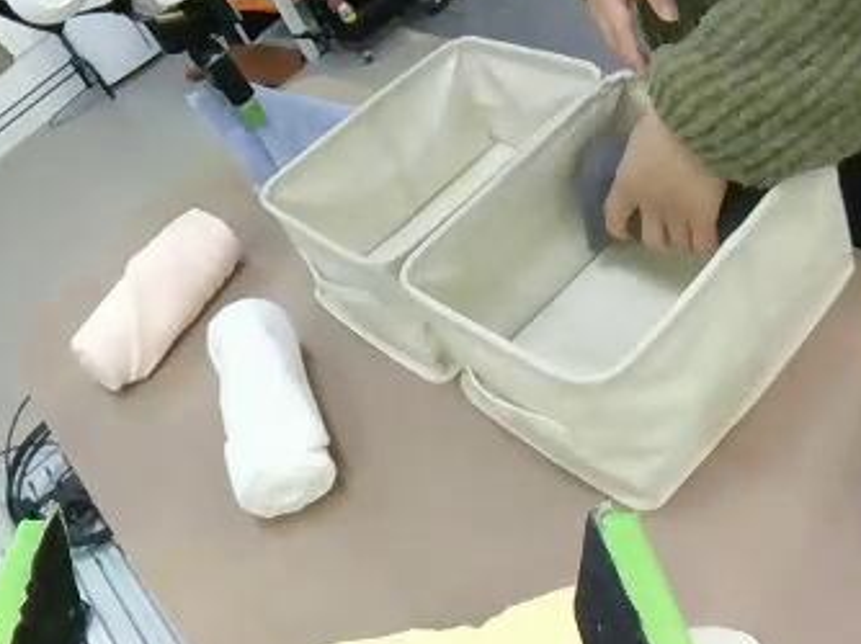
- Would the centre of the photo get closer to the white towel near (282, 467) if the white towel near (282, 467) were nudged slightly rightward?
- yes
- Which side of the white towel near (282, 467) would you tap to send it toward the middle of the picture, left or right?
- left
